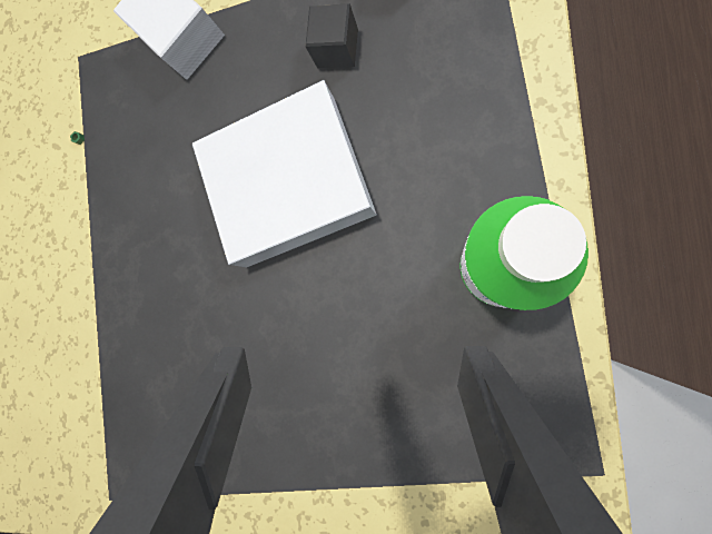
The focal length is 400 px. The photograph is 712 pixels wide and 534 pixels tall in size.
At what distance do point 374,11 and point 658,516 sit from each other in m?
1.33

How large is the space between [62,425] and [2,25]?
1.255 ft

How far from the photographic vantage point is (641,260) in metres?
0.82

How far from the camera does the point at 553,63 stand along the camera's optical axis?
270mm

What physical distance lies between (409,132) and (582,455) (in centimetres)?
24.1

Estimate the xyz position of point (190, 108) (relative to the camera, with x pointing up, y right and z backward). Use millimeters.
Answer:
(132, -137, -330)

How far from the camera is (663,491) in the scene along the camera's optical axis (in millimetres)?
1016

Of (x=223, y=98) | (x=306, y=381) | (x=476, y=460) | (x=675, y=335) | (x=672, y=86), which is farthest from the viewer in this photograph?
(x=675, y=335)

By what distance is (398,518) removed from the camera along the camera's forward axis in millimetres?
269

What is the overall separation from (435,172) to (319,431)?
7.95 inches

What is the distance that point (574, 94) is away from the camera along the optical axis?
26.6 centimetres

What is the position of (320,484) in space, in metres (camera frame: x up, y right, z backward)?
(-0.154, -0.025, -0.282)

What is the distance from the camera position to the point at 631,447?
1.04m

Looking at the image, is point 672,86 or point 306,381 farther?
point 672,86

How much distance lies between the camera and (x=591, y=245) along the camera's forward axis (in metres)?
0.26

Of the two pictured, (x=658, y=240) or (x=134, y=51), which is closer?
(x=134, y=51)

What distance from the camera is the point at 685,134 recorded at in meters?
0.64
